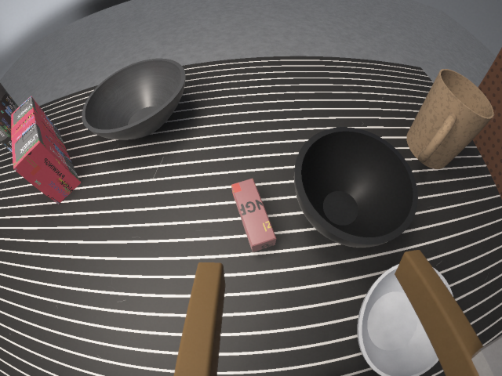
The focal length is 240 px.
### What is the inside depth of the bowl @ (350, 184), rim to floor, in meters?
approximately 0.05 metres

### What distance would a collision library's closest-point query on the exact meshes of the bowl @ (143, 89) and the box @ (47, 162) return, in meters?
approximately 0.05 metres

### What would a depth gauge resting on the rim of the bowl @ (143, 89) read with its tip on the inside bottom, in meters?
approximately 0.05 metres

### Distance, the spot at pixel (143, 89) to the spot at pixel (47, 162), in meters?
approximately 0.16 metres

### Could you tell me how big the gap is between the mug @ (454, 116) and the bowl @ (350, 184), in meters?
approximately 0.04 metres

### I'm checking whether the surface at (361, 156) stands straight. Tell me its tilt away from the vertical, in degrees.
approximately 24 deg

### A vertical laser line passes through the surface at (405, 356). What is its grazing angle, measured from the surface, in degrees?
approximately 38 deg

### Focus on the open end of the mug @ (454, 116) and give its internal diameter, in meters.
approximately 0.07 metres

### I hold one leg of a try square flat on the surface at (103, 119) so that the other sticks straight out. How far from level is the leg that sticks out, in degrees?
approximately 37 deg

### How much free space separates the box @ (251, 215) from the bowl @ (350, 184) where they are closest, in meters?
approximately 0.03 metres

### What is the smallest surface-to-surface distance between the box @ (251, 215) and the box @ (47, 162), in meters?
approximately 0.19 metres

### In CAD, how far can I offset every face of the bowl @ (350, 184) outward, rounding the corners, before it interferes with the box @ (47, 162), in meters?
approximately 0.24 metres

